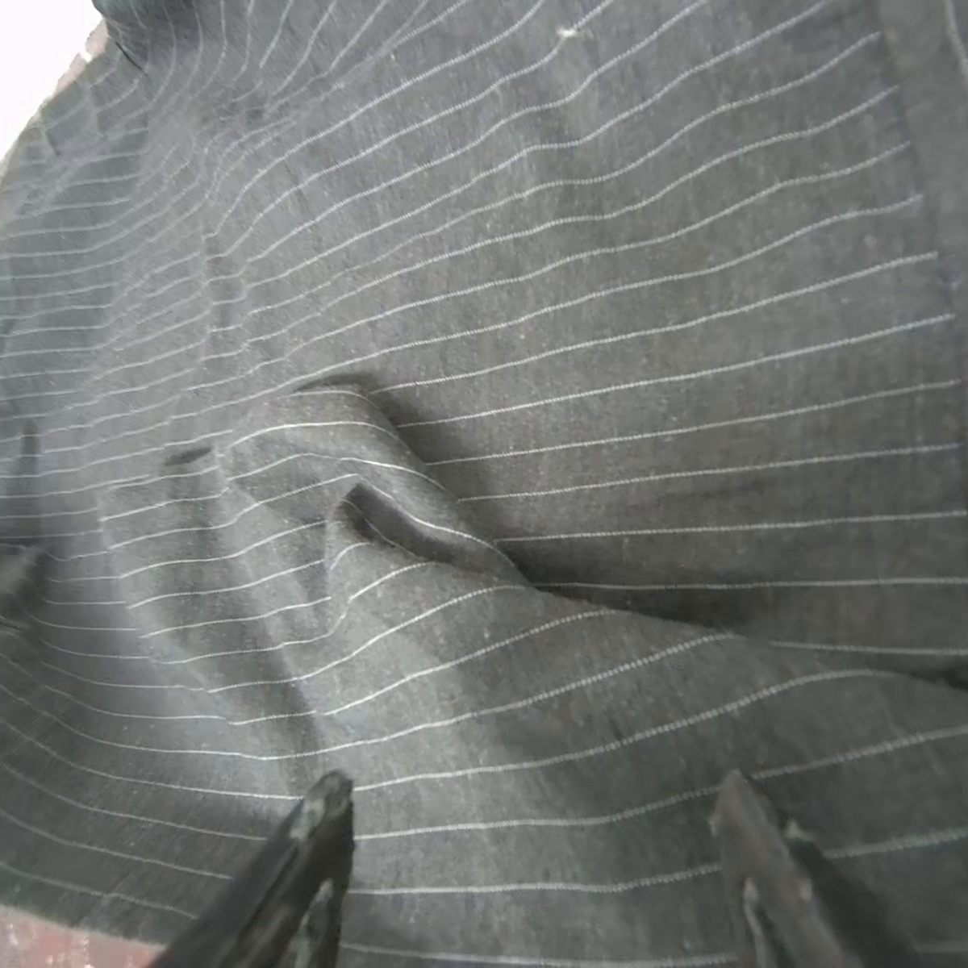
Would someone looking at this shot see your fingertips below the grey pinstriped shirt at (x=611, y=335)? yes
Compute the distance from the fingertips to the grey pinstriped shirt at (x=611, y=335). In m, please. 0.101
